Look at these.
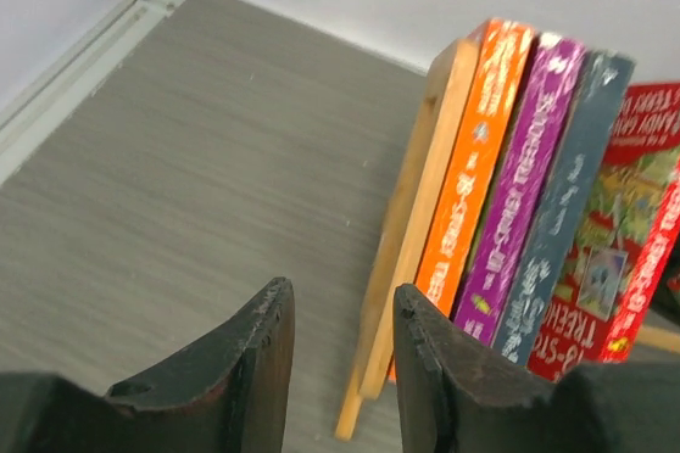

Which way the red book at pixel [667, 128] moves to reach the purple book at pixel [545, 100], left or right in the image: left.
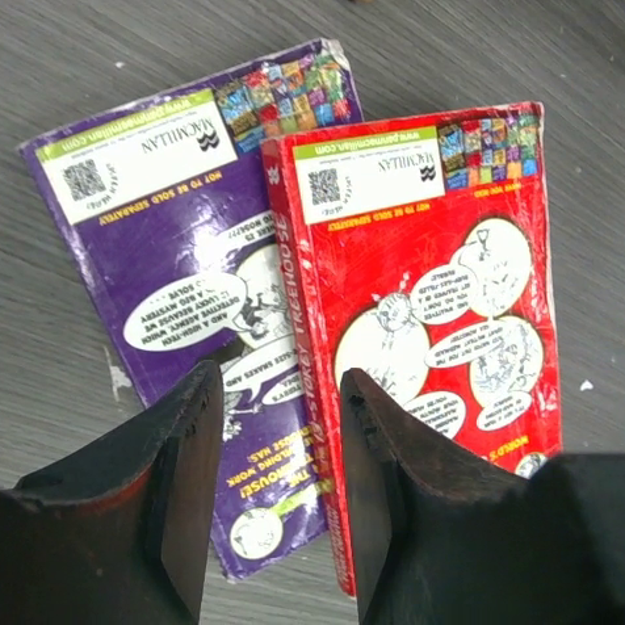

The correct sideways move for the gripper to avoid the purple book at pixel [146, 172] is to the right.
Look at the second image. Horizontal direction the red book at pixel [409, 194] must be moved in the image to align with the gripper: left.
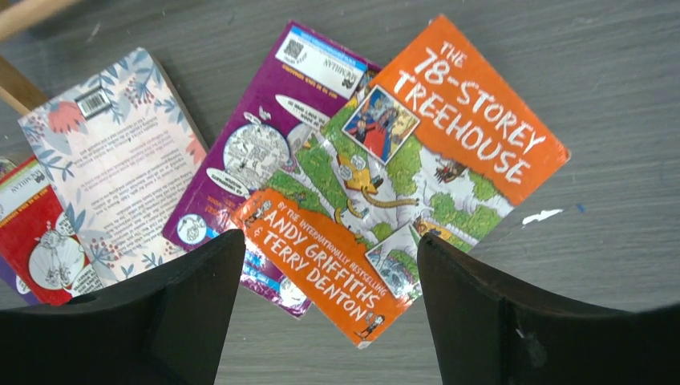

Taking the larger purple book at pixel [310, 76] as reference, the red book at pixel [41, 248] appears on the left side in the photo.
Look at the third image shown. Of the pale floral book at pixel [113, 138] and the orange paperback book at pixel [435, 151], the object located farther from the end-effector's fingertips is the pale floral book.
